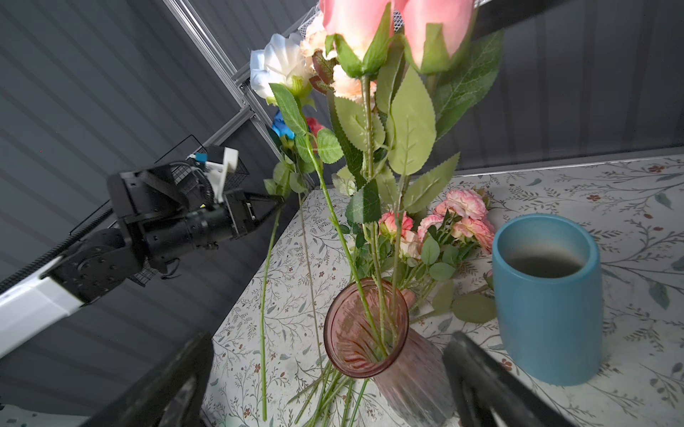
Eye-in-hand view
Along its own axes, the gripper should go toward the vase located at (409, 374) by 3.5 inches to the right and 7.5 inches down.
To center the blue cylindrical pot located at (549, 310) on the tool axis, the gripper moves 7.5 inches to the right and 3.1 inches down.
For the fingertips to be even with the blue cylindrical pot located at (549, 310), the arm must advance 3.5 inches.
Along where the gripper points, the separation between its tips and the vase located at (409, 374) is 4.1 inches.
